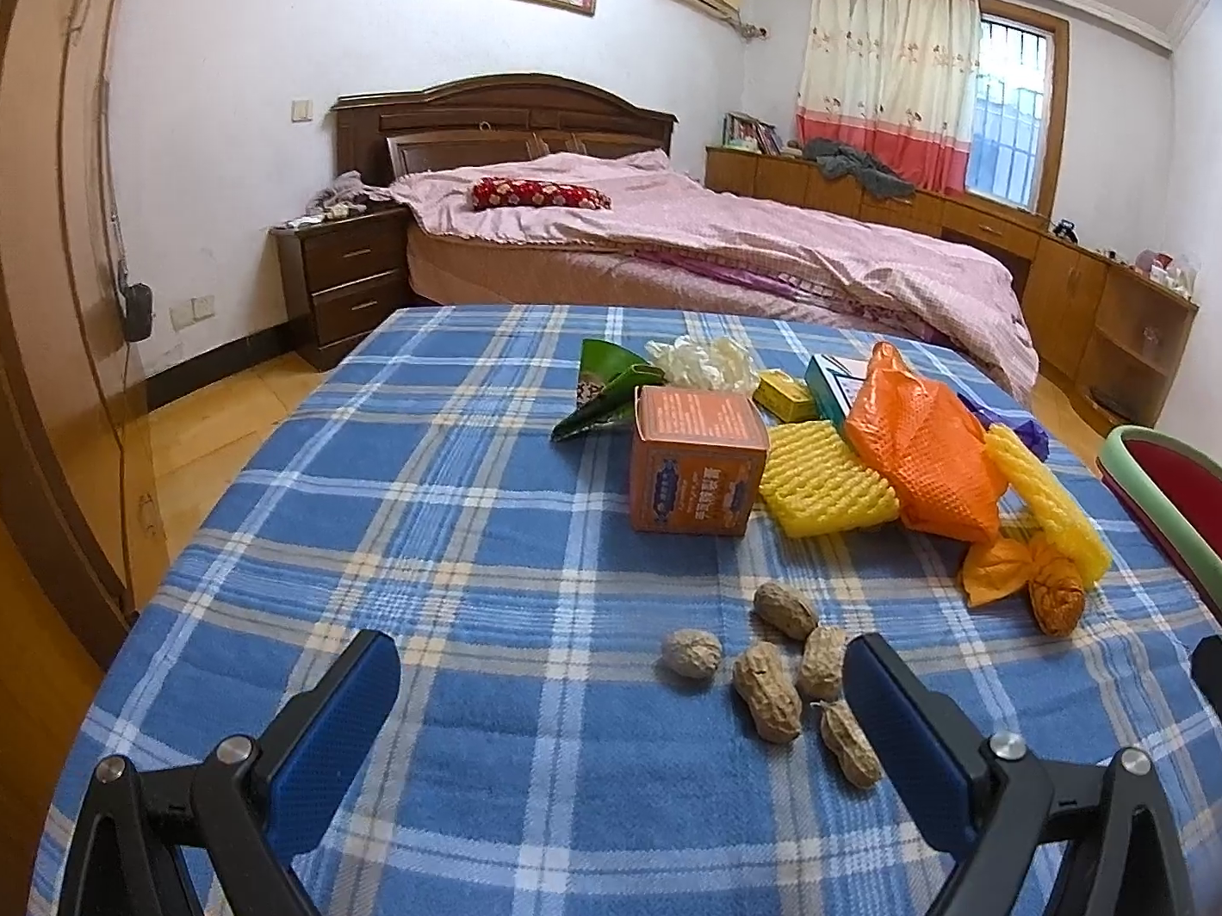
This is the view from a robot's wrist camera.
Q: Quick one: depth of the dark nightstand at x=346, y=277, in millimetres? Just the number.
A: 1512
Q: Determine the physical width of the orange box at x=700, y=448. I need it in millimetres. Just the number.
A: 49
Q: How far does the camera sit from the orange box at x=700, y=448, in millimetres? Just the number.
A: 190
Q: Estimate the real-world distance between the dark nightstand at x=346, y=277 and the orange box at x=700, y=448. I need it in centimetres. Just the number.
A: 177.2
